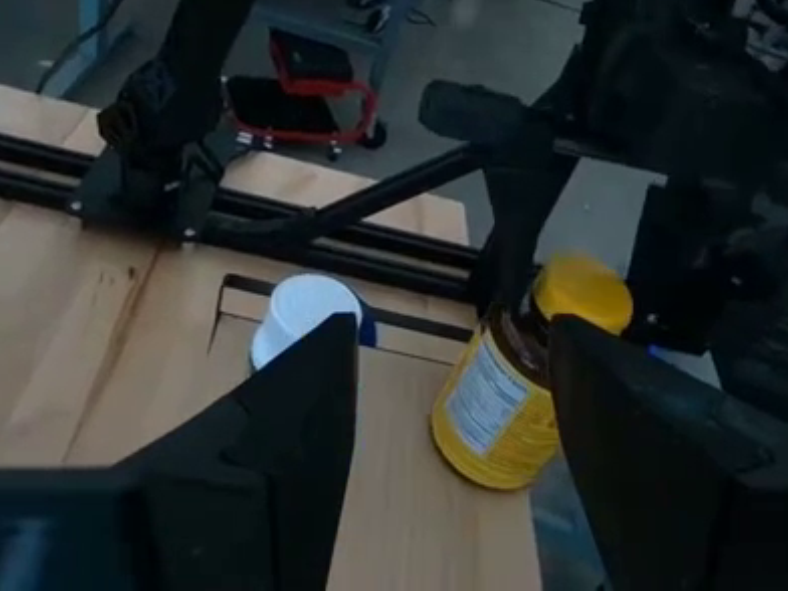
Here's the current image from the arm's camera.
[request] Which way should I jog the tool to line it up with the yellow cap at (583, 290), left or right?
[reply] Right, as far as I can tell.
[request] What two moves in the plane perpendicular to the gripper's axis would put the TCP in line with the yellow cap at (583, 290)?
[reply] It's 7.5 centimetres right and 7.4 centimetres down.
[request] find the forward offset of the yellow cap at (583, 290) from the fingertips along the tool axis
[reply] The yellow cap at (583, 290): 18.5 centimetres.
